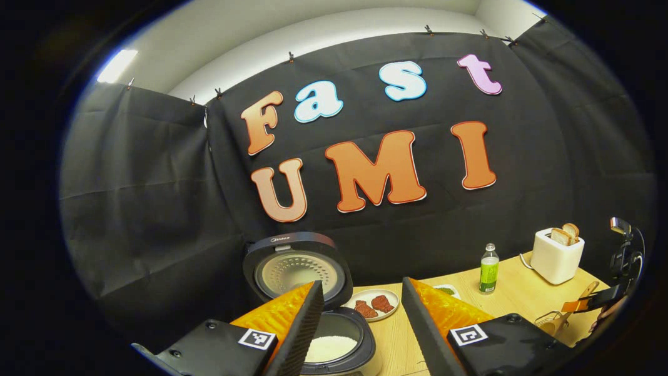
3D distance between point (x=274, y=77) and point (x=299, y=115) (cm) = 36.4
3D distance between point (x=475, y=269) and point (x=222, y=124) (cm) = 160.9
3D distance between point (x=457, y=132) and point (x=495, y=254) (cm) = 52.7
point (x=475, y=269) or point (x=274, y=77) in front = point (x=475, y=269)
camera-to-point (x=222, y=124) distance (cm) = 107.6
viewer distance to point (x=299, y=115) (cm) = 90.1
